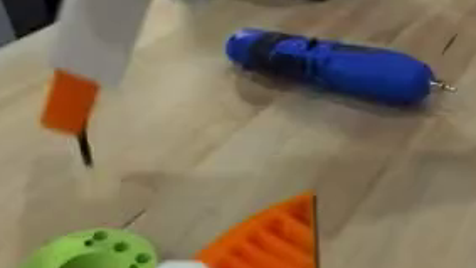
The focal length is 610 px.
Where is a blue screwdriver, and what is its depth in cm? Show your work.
Pixel: (374, 73)
Edges: (227, 42), (452, 90)
Span in pixels = √((452 - 227)² + (90 - 42)²) = 230 px
Real span ≈ 22.7 cm
Depth = focal length · real span / span in pixels = 610 · 22.7 / 230 = 60.2 cm
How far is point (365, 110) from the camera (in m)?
0.56
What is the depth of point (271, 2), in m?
0.78
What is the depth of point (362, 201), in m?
0.46
